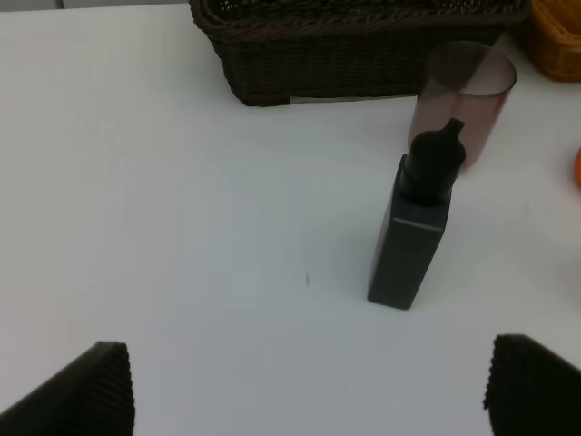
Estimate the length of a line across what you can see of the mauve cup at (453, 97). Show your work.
Real size ~ 6.2 cm
Opposite edges: (425, 86), (498, 115)
Size in pixels = sqrt((498 - 425)**2 + (115 - 86)**2) = 79 px
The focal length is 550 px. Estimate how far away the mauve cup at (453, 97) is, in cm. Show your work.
Depth = focal length * real size / size in pixels = 550 * 6.2 / 79 = 43.2 cm
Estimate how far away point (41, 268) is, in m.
0.41
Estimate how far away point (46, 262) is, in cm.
41.8
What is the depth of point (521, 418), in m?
0.11
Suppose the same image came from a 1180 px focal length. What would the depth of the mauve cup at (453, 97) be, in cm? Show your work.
Depth = focal length * real size / size in pixels = 1180 * 6.2 / 79 = 92.6 cm
